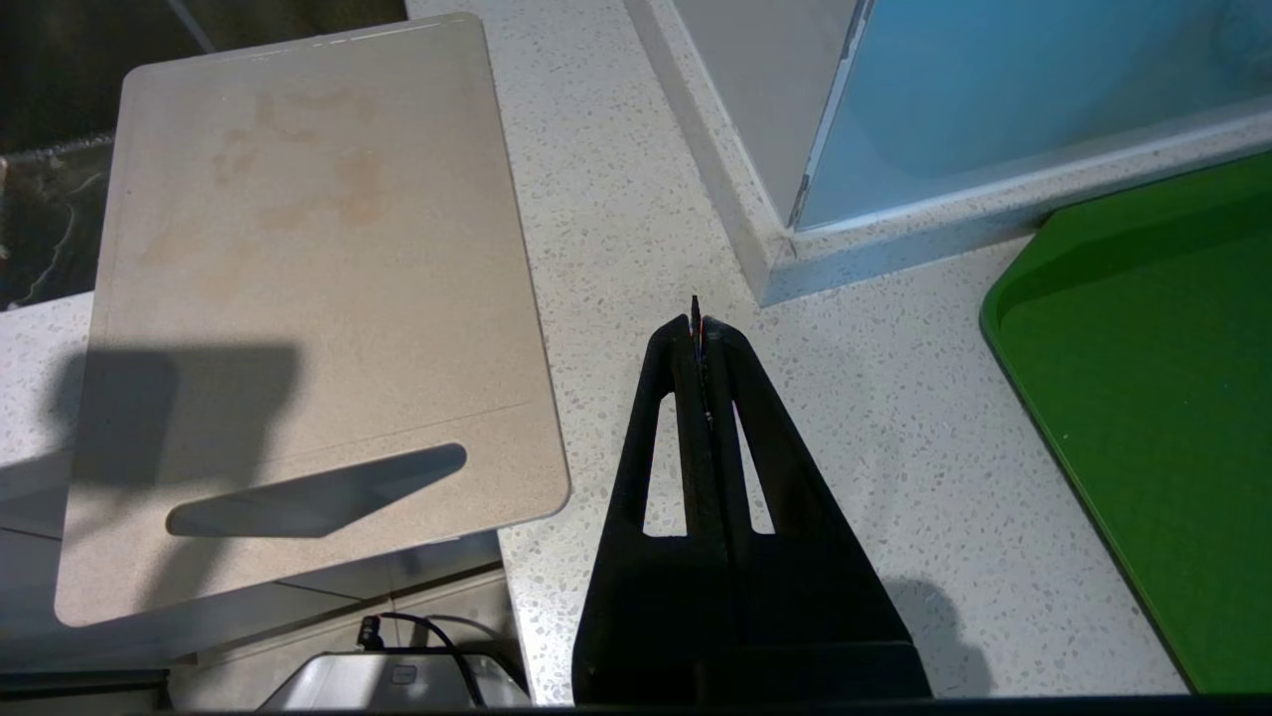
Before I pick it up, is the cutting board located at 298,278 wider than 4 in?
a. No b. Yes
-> b
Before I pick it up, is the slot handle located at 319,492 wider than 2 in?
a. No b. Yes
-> a
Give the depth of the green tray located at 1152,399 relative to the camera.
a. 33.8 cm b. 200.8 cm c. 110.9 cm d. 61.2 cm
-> a
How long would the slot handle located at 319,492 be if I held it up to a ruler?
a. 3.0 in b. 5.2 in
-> b
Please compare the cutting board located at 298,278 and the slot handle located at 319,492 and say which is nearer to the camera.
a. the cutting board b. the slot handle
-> b
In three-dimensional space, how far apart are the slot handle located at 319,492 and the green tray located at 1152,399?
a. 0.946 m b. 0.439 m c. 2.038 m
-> b
